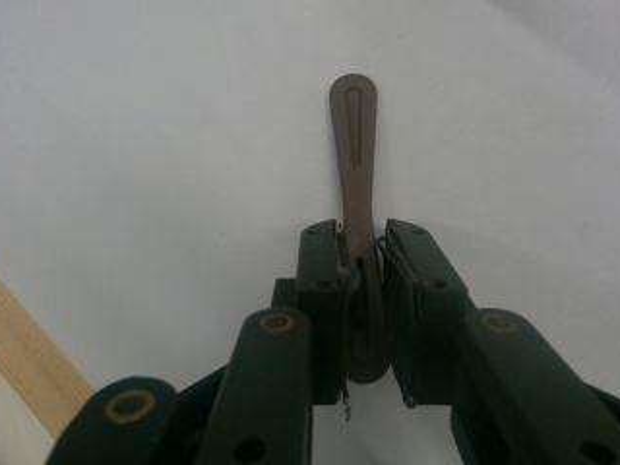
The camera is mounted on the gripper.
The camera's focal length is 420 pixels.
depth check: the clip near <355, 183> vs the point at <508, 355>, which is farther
The clip near <355, 183>.
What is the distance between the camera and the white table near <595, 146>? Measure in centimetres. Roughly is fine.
About 11 cm.
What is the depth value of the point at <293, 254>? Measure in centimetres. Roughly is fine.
About 12 cm.
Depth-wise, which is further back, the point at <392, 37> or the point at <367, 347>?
The point at <392, 37>.
